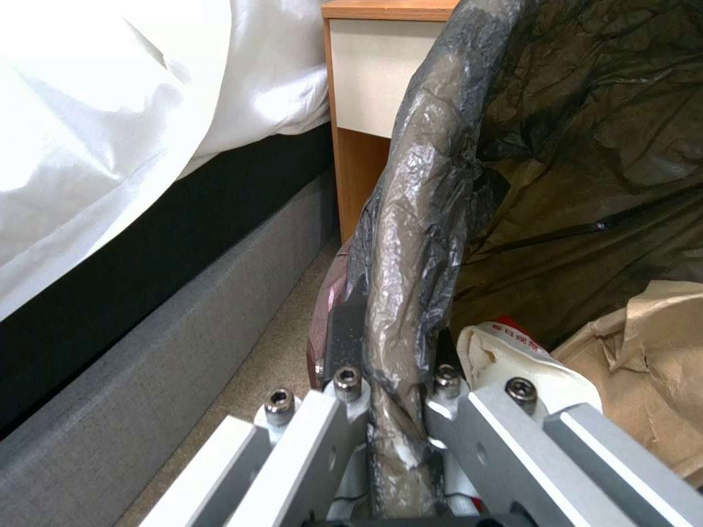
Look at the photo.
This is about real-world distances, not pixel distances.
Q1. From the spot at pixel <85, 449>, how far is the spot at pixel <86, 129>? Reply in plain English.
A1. Straight line: 29.2 cm.

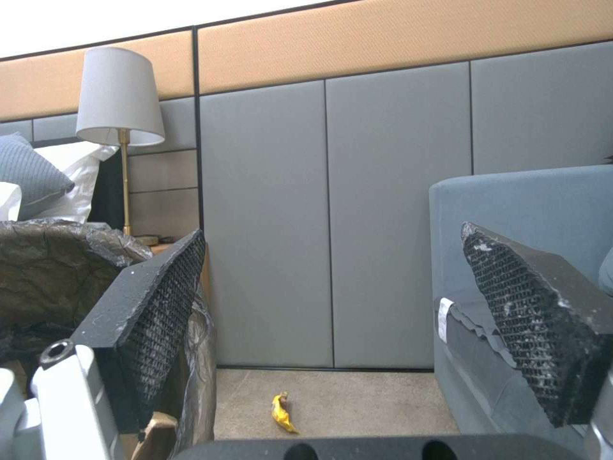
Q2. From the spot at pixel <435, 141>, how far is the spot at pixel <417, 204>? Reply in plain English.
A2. Straight line: 16.3 cm.

